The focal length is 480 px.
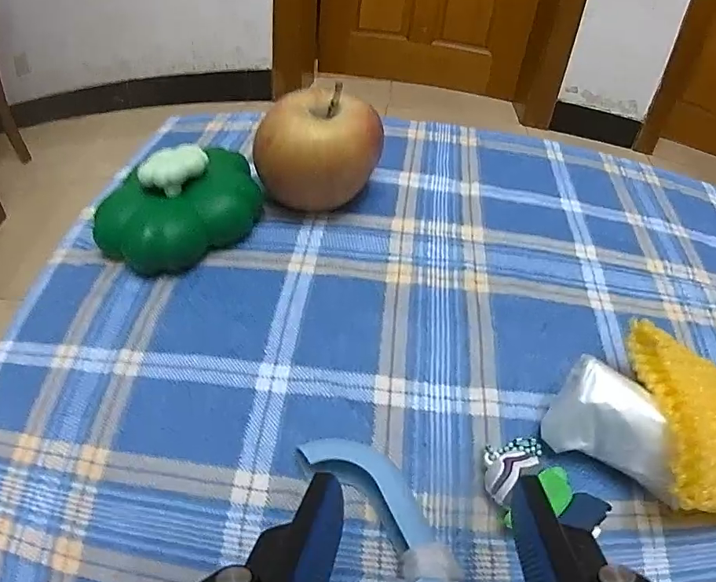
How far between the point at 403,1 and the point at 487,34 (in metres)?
0.334

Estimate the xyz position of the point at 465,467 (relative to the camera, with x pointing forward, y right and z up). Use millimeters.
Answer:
(162, 38, -63)

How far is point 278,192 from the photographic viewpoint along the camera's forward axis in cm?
24.8

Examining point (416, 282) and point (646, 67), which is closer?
point (416, 282)

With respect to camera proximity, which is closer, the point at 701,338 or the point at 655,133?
the point at 701,338

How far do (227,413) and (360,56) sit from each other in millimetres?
1844

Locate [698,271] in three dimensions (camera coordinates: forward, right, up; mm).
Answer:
(249, 211, 20)

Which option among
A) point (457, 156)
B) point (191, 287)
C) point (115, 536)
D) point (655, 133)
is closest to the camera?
point (115, 536)

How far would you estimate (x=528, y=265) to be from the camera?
240mm

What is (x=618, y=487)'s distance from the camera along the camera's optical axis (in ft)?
0.505

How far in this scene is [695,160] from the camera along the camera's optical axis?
1.618 meters

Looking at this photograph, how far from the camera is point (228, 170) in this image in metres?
0.250

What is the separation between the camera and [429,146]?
0.325 meters

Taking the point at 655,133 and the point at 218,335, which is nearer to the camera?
the point at 218,335

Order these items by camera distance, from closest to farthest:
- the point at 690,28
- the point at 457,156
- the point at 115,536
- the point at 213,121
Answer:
the point at 115,536 → the point at 457,156 → the point at 213,121 → the point at 690,28

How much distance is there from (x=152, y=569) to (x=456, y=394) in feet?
0.436

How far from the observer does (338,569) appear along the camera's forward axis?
0.446ft

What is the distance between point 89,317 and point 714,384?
10.84 inches

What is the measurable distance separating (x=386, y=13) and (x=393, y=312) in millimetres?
1757

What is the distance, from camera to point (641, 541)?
5.40 inches

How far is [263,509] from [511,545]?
8.6 cm

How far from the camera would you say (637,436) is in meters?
0.140

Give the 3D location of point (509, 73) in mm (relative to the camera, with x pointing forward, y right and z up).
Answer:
(1656, 543, 854)
